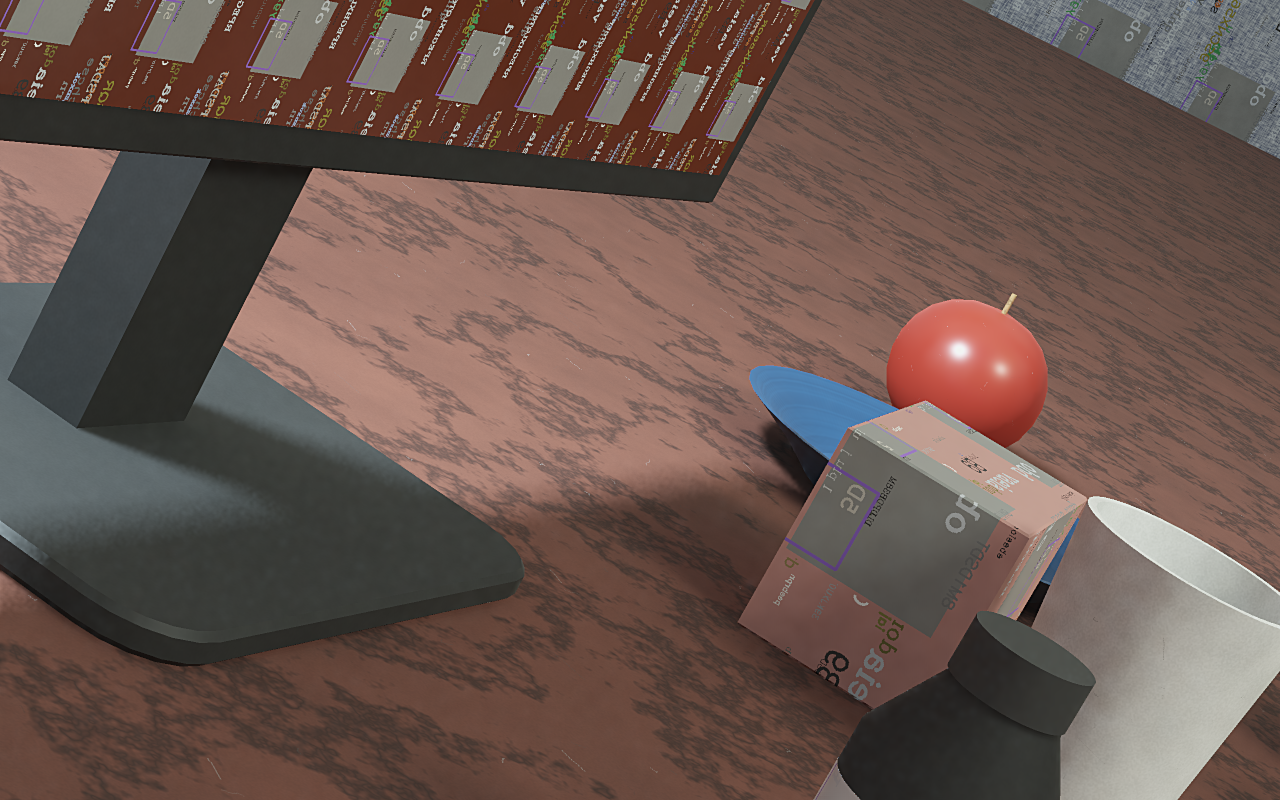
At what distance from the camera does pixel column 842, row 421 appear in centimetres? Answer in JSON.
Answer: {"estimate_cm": 127.3}
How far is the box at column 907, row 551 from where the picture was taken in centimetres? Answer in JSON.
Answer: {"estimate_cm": 94.5}
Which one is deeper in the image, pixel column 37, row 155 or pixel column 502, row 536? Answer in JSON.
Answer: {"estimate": "pixel column 37, row 155"}
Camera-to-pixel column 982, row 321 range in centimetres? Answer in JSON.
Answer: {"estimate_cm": 136.5}
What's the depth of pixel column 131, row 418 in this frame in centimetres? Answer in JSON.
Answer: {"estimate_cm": 81.0}
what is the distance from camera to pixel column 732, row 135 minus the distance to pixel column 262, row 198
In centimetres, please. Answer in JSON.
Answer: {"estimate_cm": 25.1}
